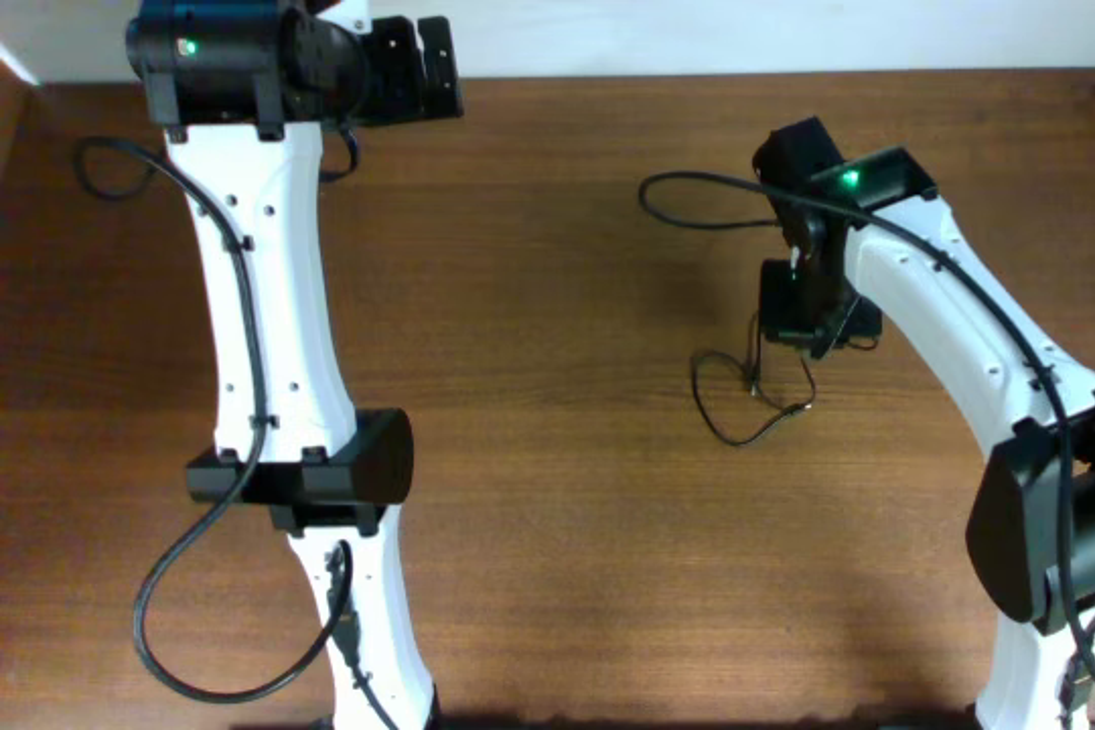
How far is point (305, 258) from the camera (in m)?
0.495
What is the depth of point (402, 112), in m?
0.625
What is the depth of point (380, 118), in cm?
62.7
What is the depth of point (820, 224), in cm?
60.7
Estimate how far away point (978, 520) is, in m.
0.523
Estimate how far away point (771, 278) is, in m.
0.780
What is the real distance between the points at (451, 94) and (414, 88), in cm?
2.8
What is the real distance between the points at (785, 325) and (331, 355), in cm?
37.9
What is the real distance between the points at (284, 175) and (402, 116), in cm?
17.6
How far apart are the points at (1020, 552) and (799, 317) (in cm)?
31.7
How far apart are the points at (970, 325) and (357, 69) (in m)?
0.399
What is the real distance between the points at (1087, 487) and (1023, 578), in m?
0.069
